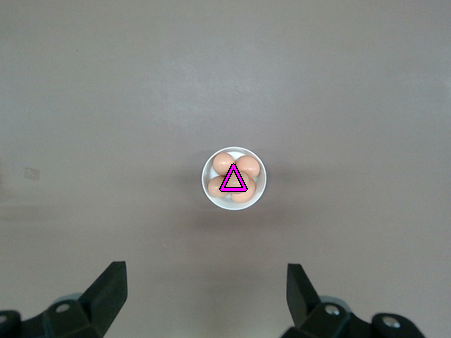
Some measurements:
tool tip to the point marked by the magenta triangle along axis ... 327 mm.
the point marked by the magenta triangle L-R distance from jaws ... Right 25 mm.
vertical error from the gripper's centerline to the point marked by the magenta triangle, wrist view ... Up 8 mm.
